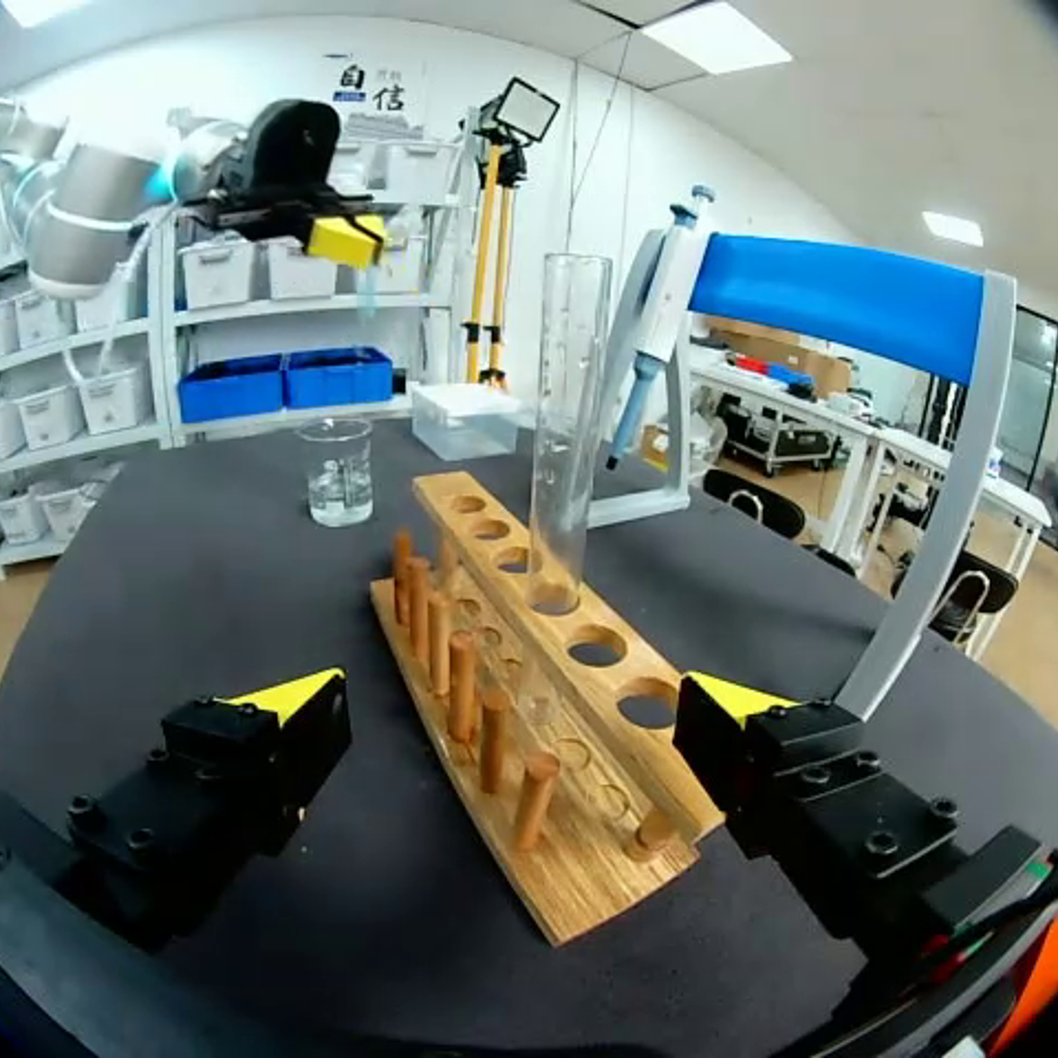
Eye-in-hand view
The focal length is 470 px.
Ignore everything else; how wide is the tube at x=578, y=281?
About 19 mm, judging by the image.
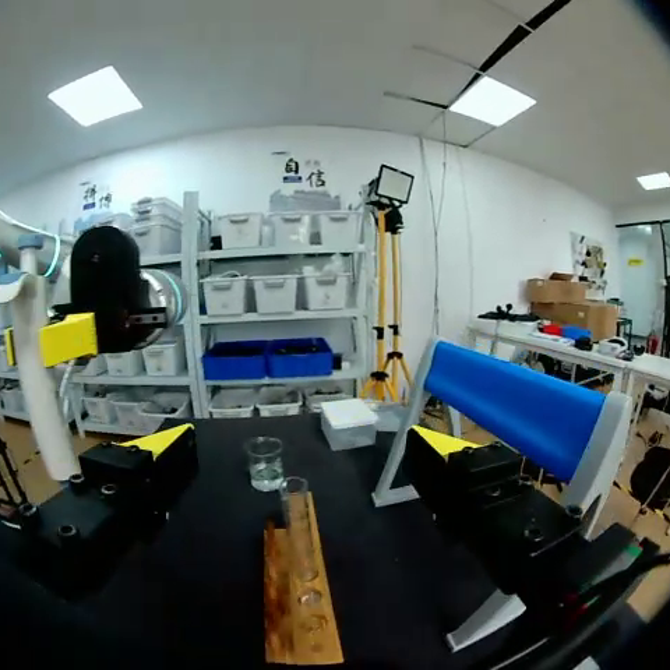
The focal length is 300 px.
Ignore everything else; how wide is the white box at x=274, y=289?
About 255 mm, judging by the image.
